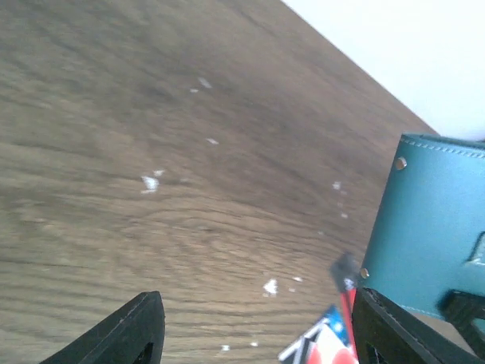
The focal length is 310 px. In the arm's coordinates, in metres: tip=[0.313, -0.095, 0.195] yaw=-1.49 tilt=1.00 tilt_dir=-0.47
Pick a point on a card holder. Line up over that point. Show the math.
Card holder: pixel (439, 241)
Where the gripper would land: (103, 311)
Gap right in the image ≈ 0.121 m
Gap up in the image ≈ 0.034 m
Image right, in the arm's axes = (cos(yaw), sin(yaw)) = (cos(-1.49), sin(-1.49)) = (0.081, -0.997)
Image up, in the arm's axes = (-sin(yaw), cos(yaw)) = (0.997, 0.081)
Move = gap right · image right + gap up · image up = 0.121 · (0.081, -0.997) + 0.034 · (0.997, 0.081) = (0.044, -0.118) m
New position = tip + move = (0.313, -0.095) + (0.044, -0.118) = (0.357, -0.213) m
Length of the move = √(0.044² + (-0.118)²) = 0.126 m
Lined up already (within 0.02 m)? 0.126 ≥ 0.02, so no
